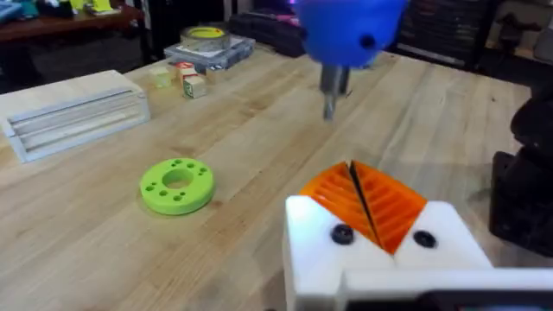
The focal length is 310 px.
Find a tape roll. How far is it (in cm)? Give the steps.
Location: (202, 39)
Opposite edges: (181, 39), (229, 39)
Apparent span = 229 - 181 = 48 px
Actual span ≈ 10.8 cm
Distance from the camera = focal length × actual span / apparent span = 310 × 10.8 / 48 = 69.8 cm
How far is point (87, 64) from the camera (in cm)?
276.3
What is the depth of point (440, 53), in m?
1.64
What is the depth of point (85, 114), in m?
0.47
